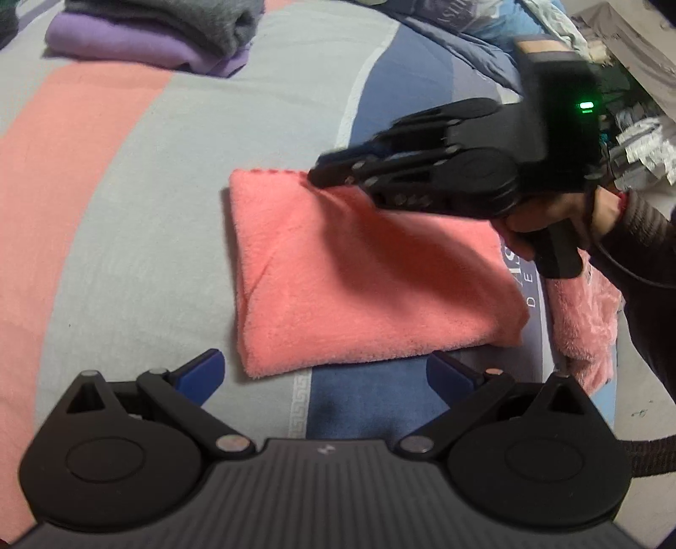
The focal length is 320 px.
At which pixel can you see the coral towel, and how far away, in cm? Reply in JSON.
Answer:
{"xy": [359, 275], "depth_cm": 24.0}

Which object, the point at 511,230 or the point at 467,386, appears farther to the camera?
the point at 511,230

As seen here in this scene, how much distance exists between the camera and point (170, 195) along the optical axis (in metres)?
0.23

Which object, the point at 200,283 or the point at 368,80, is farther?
the point at 368,80

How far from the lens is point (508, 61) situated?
589 mm

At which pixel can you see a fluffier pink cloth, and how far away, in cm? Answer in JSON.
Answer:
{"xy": [587, 317], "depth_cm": 35.5}

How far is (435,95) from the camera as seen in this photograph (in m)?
0.44

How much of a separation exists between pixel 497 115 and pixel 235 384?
0.872 feet

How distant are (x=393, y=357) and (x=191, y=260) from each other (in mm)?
171

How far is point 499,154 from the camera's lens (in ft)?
0.51

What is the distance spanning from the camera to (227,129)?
26.3 cm

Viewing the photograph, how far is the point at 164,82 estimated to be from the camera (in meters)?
0.25

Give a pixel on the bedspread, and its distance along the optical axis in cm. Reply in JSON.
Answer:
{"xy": [148, 211], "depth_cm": 21.6}

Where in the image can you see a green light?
(586, 106)

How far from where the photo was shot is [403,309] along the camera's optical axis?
0.24 metres

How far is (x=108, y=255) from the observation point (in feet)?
0.64

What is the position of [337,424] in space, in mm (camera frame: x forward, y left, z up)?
(210, -9, -108)

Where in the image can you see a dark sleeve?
(642, 254)

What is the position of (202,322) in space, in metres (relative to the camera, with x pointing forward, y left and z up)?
(0.212, 0.088, -0.033)

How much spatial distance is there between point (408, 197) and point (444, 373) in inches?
4.27

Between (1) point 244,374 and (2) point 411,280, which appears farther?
(2) point 411,280

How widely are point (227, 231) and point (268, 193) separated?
44mm
